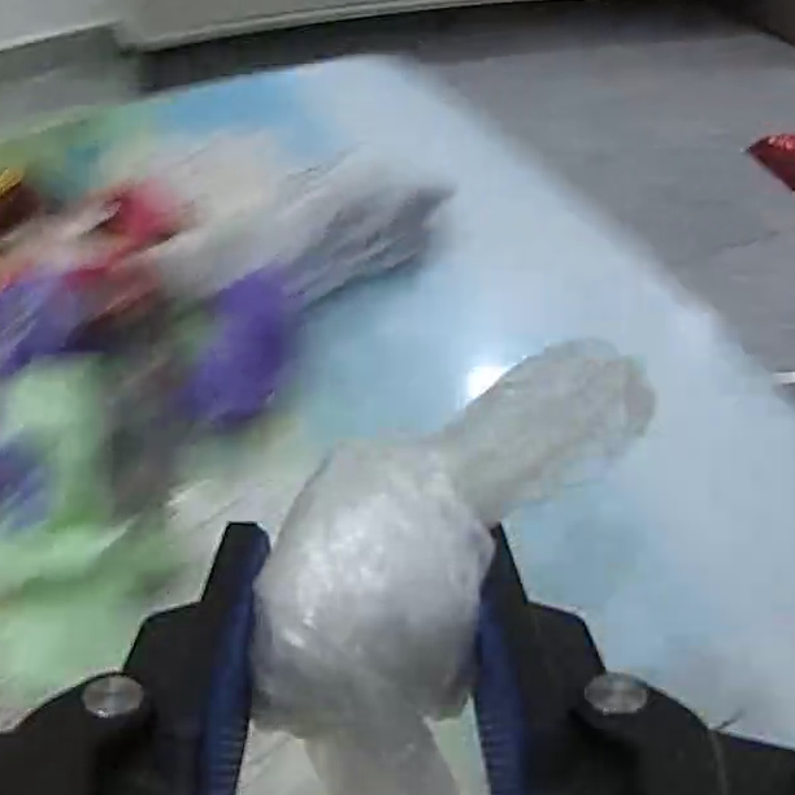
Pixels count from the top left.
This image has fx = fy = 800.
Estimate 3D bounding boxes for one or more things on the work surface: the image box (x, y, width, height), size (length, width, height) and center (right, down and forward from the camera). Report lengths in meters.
purple plastic wrapper: [182, 269, 114, 160], [0.054, 0.032, 0.031], [-0.057, -0.016, 0.300] m

